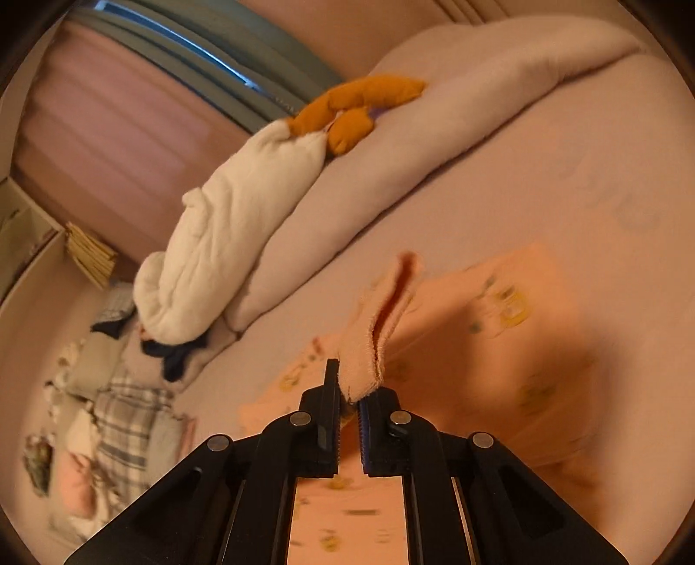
From the lens, the point at [232, 221] is about 41.5 centimeters away.
From the lens, the point at [275, 277] is about 44.5 centimeters away.
From the lens, the point at [193, 245] is about 40.6 centimeters away.
From the lens, the point at [363, 185] is about 33.9 centimeters away.
